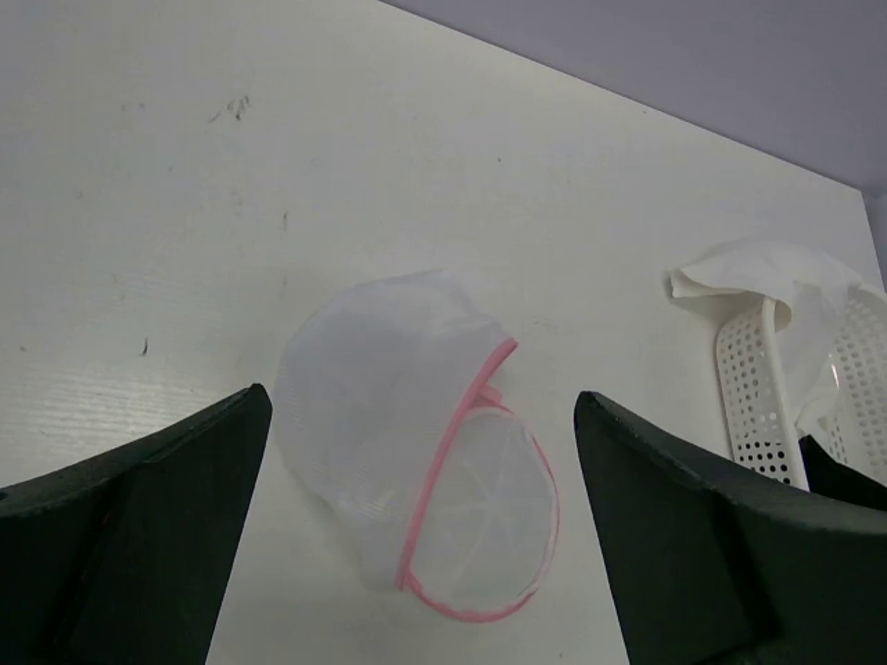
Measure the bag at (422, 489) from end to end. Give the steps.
Physical size ≈ 26.9 cm
Edge pixels: (365, 284), (460, 621)
Size in the image = √((460 − 365)² + (621 − 284)²) = 350 px
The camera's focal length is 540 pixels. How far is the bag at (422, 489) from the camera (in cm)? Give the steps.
Depth = focal length × physical size / size in the image = 540 × 26.9 / 350 = 41.5 cm
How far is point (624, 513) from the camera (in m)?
0.112
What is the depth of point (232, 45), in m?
0.461
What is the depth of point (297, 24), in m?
0.492
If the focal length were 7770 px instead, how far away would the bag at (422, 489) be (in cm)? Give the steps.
Depth = focal length × physical size / size in the image = 7770 × 26.9 / 350 = 597.2 cm
